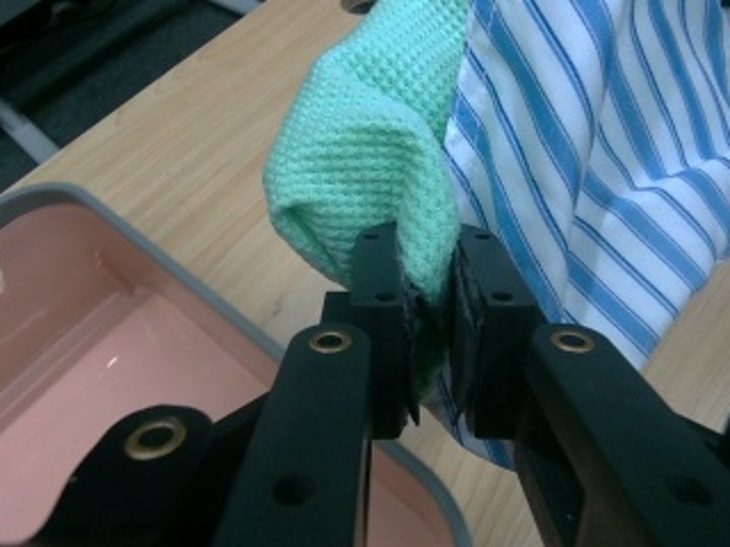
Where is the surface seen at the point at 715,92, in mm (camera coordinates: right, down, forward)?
(95, -49, 130)

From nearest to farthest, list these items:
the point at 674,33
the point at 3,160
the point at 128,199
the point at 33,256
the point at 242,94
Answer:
1. the point at 674,33
2. the point at 33,256
3. the point at 128,199
4. the point at 242,94
5. the point at 3,160

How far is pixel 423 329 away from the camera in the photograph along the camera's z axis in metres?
0.096

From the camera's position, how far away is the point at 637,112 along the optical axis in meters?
0.127

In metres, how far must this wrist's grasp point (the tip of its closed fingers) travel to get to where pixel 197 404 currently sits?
0.198

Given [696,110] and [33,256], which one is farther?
[33,256]

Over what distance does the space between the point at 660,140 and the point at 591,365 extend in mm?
96

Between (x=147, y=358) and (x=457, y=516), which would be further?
(x=147, y=358)

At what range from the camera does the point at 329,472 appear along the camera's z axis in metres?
0.052

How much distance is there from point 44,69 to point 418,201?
2009 millimetres

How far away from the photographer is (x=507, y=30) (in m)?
0.100

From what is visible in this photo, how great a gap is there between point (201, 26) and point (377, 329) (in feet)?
6.189

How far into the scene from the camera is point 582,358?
67 millimetres

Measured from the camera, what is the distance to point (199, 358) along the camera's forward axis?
27.9 centimetres

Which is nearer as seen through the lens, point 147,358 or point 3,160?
point 147,358

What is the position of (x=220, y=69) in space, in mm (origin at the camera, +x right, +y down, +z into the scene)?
(-122, -172, 423)

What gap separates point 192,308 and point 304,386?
7.81 inches

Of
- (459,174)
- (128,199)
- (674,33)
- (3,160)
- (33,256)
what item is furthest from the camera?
(3,160)

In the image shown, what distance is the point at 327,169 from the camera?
0.091 meters

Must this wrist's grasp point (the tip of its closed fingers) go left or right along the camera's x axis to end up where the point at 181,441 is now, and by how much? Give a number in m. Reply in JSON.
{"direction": "left", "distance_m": 0.037}

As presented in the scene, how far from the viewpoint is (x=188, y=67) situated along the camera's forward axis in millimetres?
431

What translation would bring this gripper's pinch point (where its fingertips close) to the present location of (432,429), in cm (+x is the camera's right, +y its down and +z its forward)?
(1.8, 7.5, 13.2)

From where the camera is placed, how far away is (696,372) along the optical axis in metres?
0.235

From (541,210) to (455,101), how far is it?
28 millimetres

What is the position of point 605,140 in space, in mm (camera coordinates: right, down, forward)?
(63, -35, 127)

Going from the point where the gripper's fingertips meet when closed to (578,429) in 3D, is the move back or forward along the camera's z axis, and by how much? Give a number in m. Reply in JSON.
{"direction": "back", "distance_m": 0.055}

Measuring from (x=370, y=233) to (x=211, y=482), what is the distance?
1.96 inches
